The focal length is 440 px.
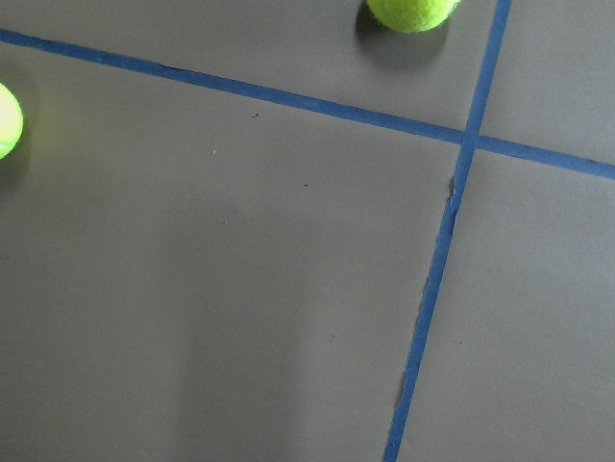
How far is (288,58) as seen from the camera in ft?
1.101

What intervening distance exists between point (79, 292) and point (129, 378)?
0.255ft

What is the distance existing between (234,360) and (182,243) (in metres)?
0.099

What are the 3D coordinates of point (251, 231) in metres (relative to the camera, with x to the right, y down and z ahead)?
(-0.044, 0.001, 0.338)

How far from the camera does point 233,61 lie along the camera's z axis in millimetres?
338

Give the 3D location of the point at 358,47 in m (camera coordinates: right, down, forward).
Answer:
(0.038, -0.136, 0.332)

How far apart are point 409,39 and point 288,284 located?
0.667 ft

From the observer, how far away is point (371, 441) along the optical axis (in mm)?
334

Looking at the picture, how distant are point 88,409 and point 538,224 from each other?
14.58 inches

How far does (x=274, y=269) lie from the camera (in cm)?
33.7

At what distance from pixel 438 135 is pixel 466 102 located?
3.1 centimetres

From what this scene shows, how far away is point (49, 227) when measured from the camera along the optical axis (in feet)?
1.141

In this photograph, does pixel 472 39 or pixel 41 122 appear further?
pixel 41 122

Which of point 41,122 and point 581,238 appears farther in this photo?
point 41,122

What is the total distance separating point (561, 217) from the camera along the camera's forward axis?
1.064ft

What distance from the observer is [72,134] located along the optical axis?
1.136 feet

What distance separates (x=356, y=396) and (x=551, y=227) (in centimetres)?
19.0

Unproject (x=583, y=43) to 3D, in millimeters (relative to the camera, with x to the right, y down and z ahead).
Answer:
(200, -135, 322)

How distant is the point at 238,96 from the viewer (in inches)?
13.30

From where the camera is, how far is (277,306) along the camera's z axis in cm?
33.7
